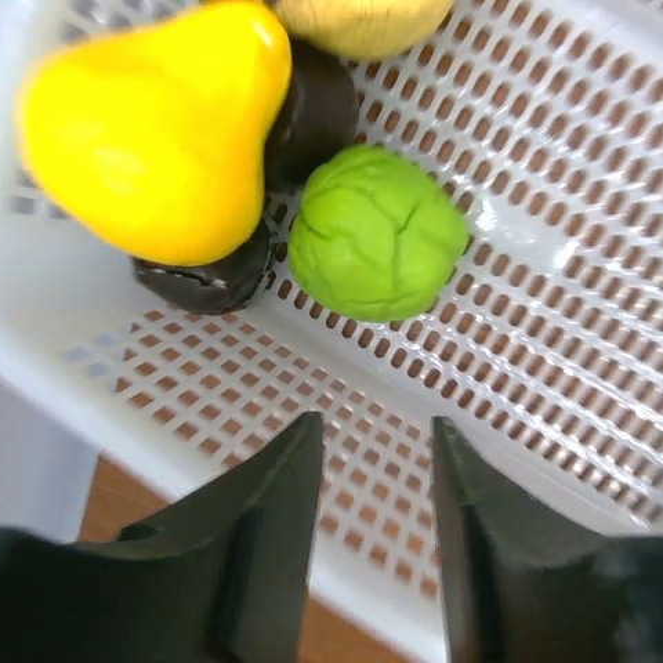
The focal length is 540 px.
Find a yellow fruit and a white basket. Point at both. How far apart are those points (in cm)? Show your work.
Yellow fruit: at (144, 125), depth ≈ 15.1 cm
White basket: at (629, 337), depth ≈ 24.2 cm
Offset across the image ≈ 18.5 cm
Depth offset = 24.2 - 15.1 = 9.1 cm
Straight-line distance = √(offset across the image² + depth offset²) = √(18.5² + 9.1²) = 20.6 cm
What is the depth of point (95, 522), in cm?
33.0
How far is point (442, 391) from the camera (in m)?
0.27
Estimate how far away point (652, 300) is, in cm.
23.8
